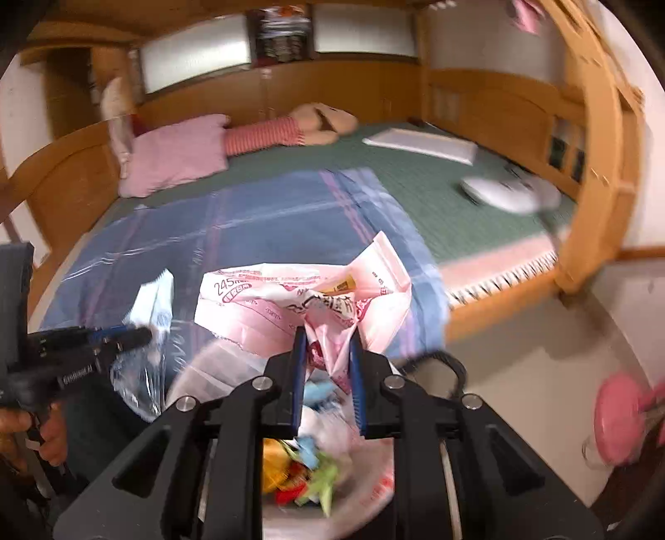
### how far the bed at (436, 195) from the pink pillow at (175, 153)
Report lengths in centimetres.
Best guess: 111.1 centimetres.

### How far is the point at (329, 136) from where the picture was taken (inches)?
Maybe 44.7 inches.

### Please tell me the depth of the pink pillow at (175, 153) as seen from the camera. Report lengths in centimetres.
The camera is 94.4 centimetres from the pink pillow at (175, 153).

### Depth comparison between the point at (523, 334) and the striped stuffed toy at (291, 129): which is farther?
My answer is the striped stuffed toy at (291, 129).

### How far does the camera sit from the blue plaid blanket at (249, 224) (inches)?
Around 23.9 inches.

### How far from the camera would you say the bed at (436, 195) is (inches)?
Close to 26.3 inches.

